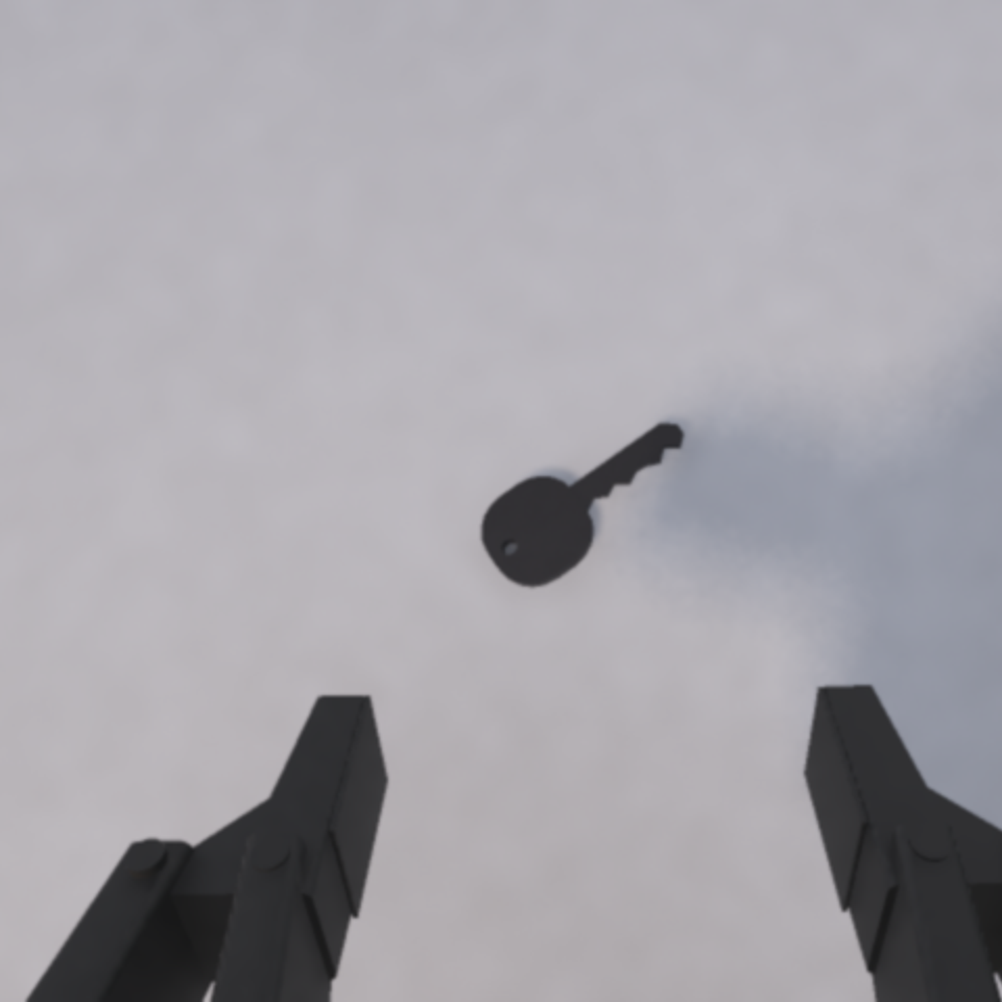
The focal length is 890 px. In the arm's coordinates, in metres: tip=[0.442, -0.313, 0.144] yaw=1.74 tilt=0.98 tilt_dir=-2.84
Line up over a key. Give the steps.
Key: pixel (562, 512)
Where the gripper would land if lowered straight down: (651, 775)
Gap right in the image: about -0.019 m
Gap up in the image: about 0.063 m
Image right, in the arm's axes = (cos(yaw), sin(yaw)) = (cos(1.74), sin(1.74)) = (-0.168, 0.986)
Image up, in the arm's axes = (-sin(yaw), cos(yaw)) = (-0.986, -0.168)
Move = gap right * image right + gap up * image up = -0.019 * (-0.168, 0.986) + 0.063 * (-0.986, -0.168) = (-0.059, -0.029) m
Goal = tip + move = (0.442, -0.313) + (-0.059, -0.029) = (0.383, -0.342) m
Distance to move = sqrt((-0.059)^2 + (-0.029)^2) = 0.066 m
Lined up already (within 0.02 m)? 0.066 >= 0.02, so no
